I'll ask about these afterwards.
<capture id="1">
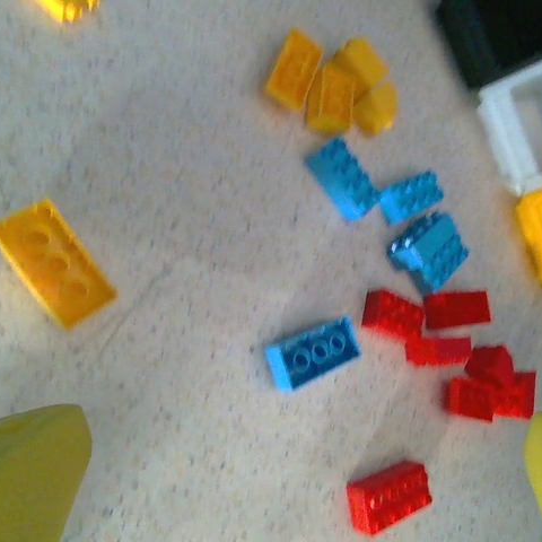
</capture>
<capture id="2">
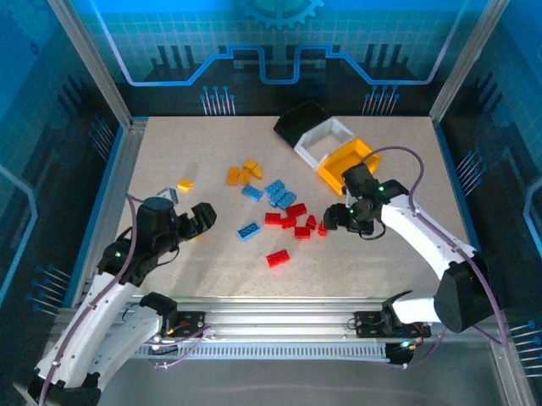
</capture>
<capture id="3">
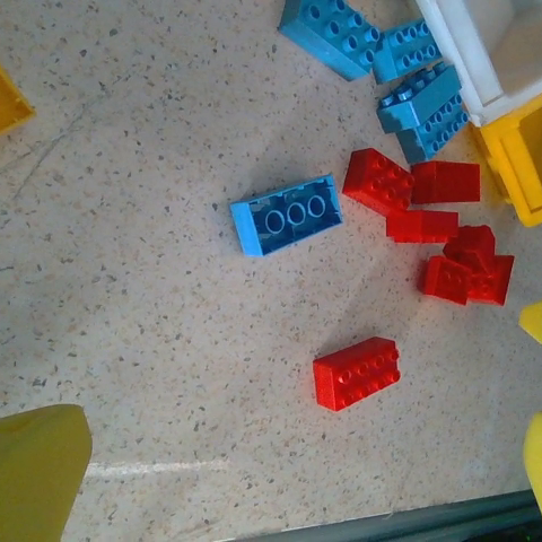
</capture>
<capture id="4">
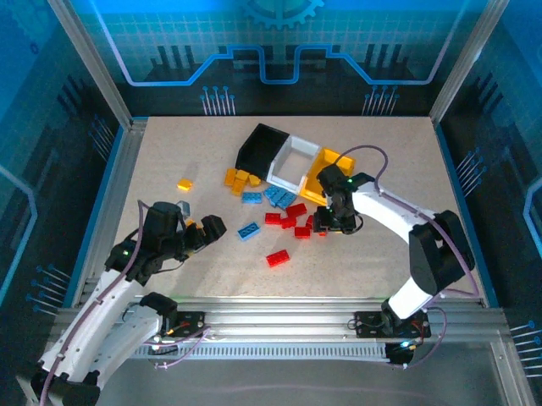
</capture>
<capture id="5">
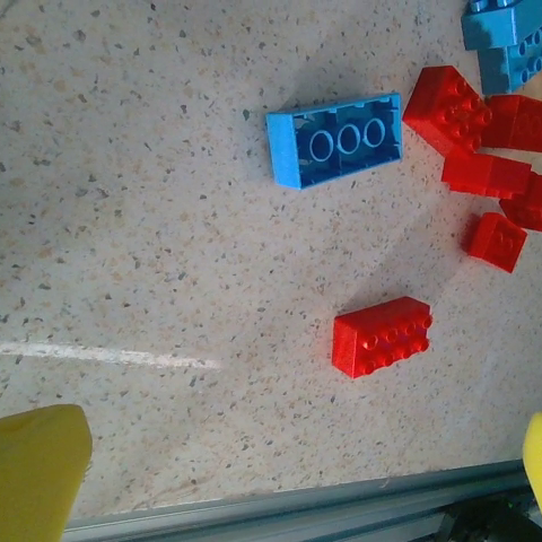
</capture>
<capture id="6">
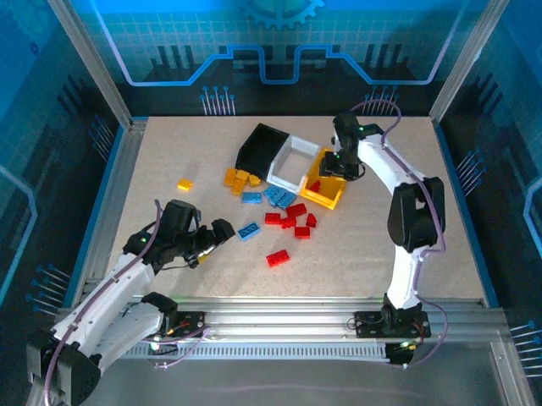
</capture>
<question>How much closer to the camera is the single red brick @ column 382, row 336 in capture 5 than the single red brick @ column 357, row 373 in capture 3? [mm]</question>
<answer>43mm</answer>
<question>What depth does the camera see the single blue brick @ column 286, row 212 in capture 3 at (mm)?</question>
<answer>252mm</answer>
